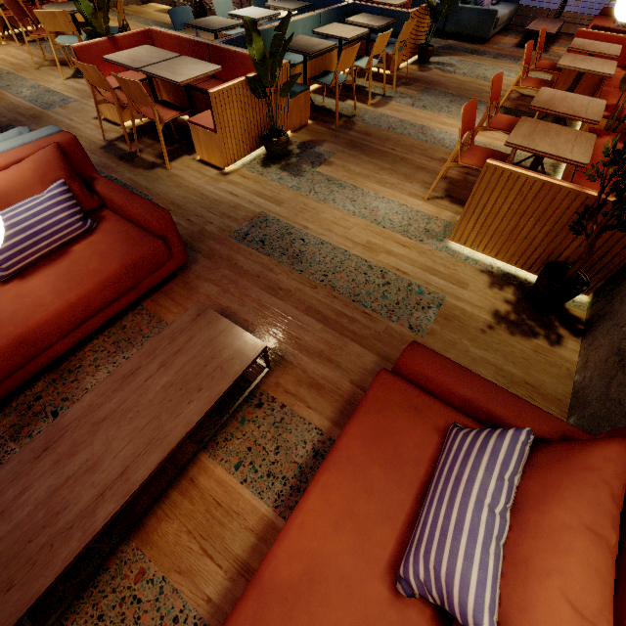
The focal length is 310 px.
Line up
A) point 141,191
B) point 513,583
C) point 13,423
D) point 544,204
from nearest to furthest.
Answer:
point 513,583 → point 13,423 → point 544,204 → point 141,191

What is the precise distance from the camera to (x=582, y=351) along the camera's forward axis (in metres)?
2.28

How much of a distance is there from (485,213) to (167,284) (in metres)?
2.73

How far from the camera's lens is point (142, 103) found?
3.30m

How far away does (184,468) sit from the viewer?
5.81 feet

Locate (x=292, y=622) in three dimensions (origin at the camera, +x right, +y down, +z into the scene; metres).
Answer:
(-0.07, 1.07, 1.09)

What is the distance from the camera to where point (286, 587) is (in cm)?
114

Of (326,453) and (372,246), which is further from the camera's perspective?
(372,246)

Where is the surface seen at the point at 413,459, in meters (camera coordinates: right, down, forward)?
(0.45, 0.66, 1.42)

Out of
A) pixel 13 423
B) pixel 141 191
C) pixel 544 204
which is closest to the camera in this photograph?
pixel 13 423

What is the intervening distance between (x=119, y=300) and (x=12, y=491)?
122 centimetres

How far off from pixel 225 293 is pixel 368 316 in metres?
1.17

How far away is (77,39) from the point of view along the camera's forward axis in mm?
5113

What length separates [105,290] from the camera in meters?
2.05

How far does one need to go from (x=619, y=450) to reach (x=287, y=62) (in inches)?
177

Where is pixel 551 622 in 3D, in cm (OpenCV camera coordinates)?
(64, 84, 84)

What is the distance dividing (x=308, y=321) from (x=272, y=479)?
43.9 inches

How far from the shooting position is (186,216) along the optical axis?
10.4 ft

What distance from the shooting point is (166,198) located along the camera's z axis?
3.34 m

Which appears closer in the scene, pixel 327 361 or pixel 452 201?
pixel 327 361

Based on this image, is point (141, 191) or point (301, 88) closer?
point (141, 191)

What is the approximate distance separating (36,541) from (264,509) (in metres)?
0.98

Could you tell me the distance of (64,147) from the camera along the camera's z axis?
2.30 meters
